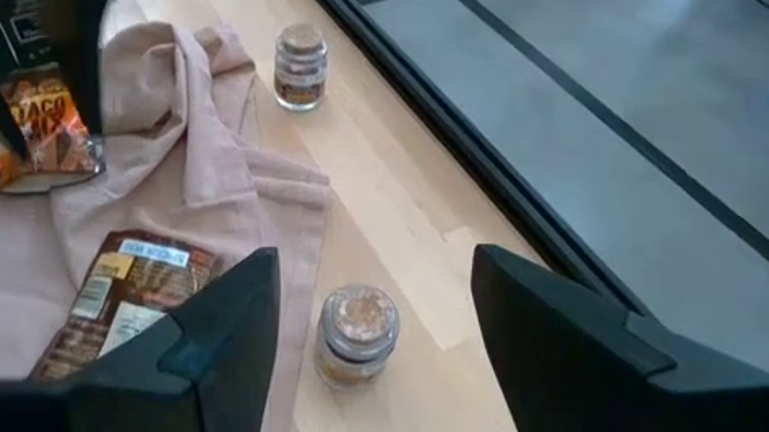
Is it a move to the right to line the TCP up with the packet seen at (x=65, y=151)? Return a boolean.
false
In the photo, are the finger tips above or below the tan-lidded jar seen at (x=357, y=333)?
above
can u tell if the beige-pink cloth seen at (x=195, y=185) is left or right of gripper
left
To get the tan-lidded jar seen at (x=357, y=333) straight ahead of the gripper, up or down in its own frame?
down
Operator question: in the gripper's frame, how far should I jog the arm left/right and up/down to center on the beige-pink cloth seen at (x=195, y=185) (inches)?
left: 3.8 inches and down: 2.7 inches
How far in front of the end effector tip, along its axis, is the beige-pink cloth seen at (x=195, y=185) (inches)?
about 9.2 inches
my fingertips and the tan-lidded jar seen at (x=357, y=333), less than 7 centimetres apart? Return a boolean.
false
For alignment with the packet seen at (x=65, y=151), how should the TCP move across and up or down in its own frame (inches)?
left: 7.3 inches and down: 1.9 inches
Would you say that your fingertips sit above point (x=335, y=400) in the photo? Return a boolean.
true
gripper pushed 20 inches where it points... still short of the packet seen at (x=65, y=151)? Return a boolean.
false
